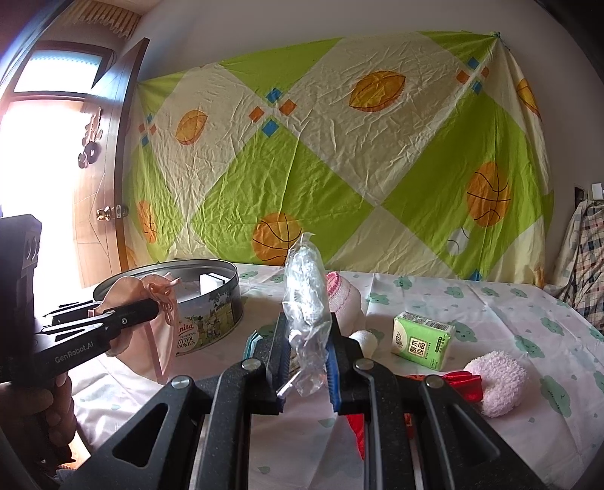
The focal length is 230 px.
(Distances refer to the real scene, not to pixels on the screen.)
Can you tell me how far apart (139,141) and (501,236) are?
126.0 cm

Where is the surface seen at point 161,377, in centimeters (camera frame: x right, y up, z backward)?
(-14.0, -11.4, -17.2)

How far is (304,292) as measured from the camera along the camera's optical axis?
0.351ft

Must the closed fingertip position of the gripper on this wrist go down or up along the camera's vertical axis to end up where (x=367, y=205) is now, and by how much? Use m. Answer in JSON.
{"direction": "up", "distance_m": 0.162}

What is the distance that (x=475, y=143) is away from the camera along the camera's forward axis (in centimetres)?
39.2

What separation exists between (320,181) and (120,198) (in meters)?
0.851

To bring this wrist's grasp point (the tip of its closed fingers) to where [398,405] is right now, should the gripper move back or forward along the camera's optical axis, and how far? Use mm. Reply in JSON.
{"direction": "back", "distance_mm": 74}

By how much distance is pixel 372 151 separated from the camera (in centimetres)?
47.3

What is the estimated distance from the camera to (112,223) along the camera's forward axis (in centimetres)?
73.0

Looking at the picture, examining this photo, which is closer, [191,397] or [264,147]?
[191,397]

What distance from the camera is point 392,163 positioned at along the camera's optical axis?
0.466 meters

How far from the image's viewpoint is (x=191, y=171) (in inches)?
24.53

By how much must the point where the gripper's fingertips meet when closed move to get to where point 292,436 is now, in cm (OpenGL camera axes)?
(-1.1, -10.0, -1.2)

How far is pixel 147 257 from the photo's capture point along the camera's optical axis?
82.5 cm

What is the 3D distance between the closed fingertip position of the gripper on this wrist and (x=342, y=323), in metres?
0.154

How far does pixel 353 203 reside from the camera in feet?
1.702

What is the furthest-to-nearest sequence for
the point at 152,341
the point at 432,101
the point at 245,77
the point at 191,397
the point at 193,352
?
1. the point at 245,77
2. the point at 432,101
3. the point at 193,352
4. the point at 152,341
5. the point at 191,397

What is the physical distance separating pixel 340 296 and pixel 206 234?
1.748ft

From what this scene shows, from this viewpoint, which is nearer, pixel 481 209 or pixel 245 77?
pixel 481 209

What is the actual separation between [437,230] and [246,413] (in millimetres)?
557

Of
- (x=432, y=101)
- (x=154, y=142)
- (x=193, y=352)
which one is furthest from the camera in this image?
(x=154, y=142)

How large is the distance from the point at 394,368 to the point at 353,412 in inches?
7.19

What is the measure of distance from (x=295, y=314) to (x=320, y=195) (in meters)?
0.464

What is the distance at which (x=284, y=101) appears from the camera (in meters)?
0.496

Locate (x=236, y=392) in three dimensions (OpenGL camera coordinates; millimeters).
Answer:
(-22, -43, -63)

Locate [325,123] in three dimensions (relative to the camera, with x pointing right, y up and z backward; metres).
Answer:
(0.049, 0.325, -0.485)
